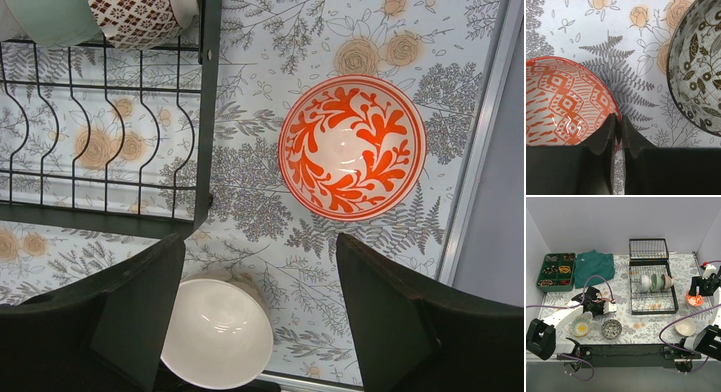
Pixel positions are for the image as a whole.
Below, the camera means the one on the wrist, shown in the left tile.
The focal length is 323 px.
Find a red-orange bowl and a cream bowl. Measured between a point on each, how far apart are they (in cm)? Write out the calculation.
Red-orange bowl: pixel (352, 147), depth ≈ 29.5 cm
Cream bowl: pixel (217, 331), depth ≈ 35.7 cm
Difference across the image ≈ 23.6 cm
Depth difference = 35.7 − 29.5 = 6.2 cm
Straight-line distance = √(difference across the image² + depth difference²) = √(23.6² + 6.2²) = 24.4 cm
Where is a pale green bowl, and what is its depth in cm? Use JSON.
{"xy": [49, 16], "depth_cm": 22.1}
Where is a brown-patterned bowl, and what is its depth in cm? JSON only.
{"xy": [135, 20], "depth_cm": 21.8}
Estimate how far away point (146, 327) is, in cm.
10.3
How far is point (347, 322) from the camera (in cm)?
34.9
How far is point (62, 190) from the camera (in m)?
0.352
